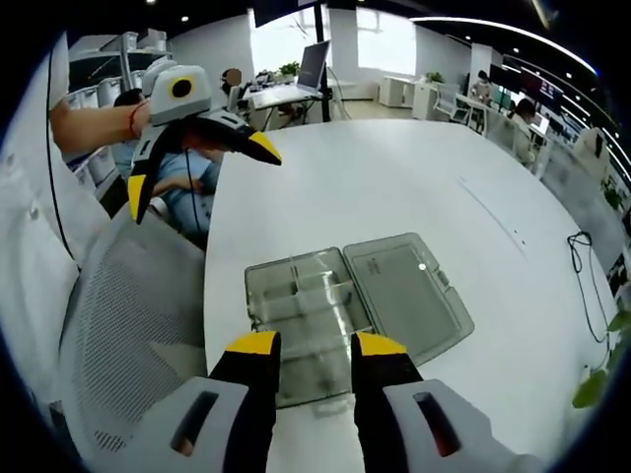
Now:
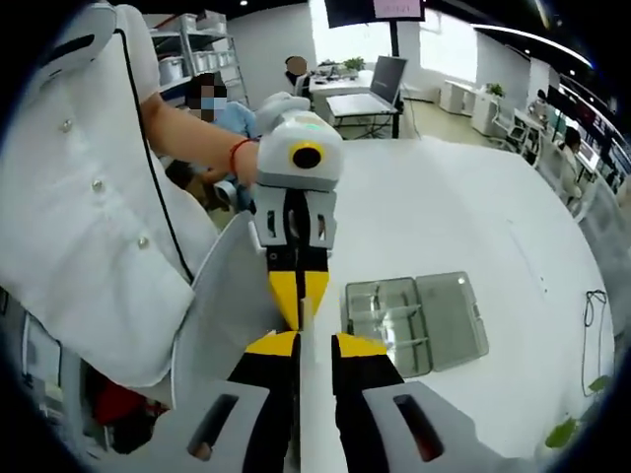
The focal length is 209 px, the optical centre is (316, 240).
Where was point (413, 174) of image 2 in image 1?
[340, 149]
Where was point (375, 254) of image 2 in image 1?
[293, 233]
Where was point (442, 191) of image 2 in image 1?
[375, 159]
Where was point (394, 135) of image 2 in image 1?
[325, 121]
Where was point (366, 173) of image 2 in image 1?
[286, 155]
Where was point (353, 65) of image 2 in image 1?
[289, 70]
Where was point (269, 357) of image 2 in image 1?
on the gripper
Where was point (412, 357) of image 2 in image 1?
hidden
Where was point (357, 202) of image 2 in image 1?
[274, 183]
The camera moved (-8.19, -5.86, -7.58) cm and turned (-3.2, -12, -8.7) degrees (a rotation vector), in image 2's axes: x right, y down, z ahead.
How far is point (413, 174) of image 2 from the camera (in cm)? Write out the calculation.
In image 1: (340, 149)
Lens distortion: too large to triangulate
Depth by eye ≈ 56.4 cm
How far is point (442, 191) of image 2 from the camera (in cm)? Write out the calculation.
In image 1: (375, 159)
Lens distortion: too large to triangulate
Depth by eye ≈ 50.3 cm
